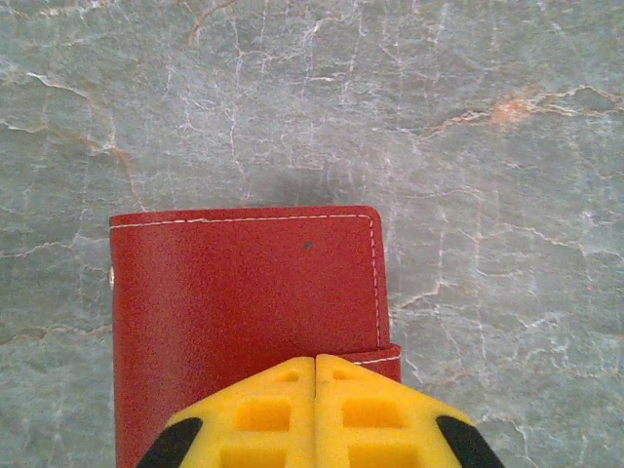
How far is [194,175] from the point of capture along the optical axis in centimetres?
14.9

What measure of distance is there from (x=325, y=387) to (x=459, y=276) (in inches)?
3.81

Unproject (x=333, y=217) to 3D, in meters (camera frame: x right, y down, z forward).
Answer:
(0.005, -0.004, 0.110)

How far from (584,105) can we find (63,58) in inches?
7.95

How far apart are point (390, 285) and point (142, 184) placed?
0.346 feet

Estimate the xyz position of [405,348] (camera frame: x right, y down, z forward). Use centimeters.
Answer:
(3.6, 4.8, 15.4)

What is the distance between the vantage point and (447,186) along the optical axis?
14.9cm

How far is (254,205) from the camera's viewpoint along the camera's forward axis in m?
0.149

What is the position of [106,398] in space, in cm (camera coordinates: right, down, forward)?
(-8.6, 6.9, 15.6)

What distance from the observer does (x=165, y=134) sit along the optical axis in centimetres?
14.7

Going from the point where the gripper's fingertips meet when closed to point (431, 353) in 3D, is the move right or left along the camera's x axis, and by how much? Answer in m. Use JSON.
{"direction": "right", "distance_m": 0.047}

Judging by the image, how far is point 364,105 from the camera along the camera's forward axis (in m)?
0.146

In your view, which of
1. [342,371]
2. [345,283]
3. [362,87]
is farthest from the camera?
[362,87]

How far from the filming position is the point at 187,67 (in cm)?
14.5

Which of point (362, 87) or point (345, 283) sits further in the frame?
point (362, 87)

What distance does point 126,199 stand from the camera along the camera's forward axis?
0.149 m

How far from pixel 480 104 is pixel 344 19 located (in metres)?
0.062

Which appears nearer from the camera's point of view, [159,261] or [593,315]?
[159,261]

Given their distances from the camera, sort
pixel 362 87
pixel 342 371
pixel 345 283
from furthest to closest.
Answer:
pixel 362 87 → pixel 345 283 → pixel 342 371

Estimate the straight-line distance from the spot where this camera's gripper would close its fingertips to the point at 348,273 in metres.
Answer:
0.029

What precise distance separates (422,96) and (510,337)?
0.338ft

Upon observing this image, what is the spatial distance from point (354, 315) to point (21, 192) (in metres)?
0.139

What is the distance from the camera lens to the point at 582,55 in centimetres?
14.5

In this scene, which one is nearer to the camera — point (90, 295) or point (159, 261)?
point (159, 261)

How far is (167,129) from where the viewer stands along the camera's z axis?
0.483 feet

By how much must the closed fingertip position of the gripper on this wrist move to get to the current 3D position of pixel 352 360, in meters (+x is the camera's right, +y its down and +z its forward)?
(0.010, 0.000, 0.011)

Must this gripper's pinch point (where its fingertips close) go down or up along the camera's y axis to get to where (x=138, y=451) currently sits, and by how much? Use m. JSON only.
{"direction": "down", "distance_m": 0.023}
